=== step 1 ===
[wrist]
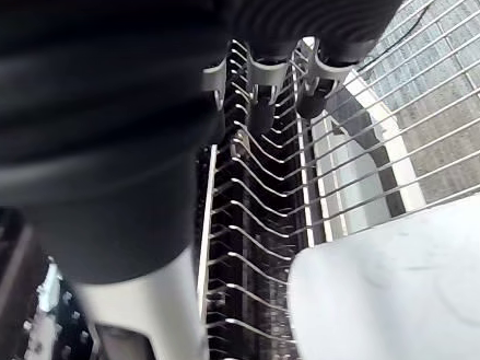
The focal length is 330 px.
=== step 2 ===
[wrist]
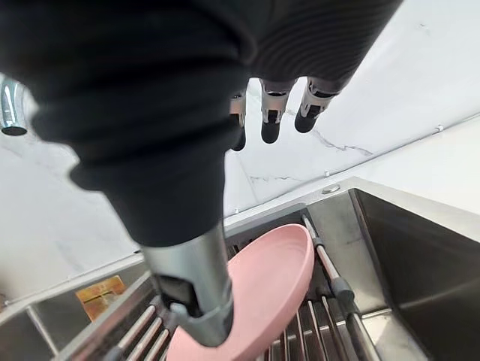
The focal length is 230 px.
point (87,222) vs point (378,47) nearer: point (378,47)
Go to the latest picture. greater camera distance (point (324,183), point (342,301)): point (324,183)
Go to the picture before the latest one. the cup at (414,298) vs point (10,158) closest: point (10,158)
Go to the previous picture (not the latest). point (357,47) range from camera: 10.5 cm
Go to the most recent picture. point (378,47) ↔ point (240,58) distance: 54.0 cm
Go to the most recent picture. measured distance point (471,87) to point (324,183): 33.6 cm
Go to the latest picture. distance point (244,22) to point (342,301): 17.4 cm
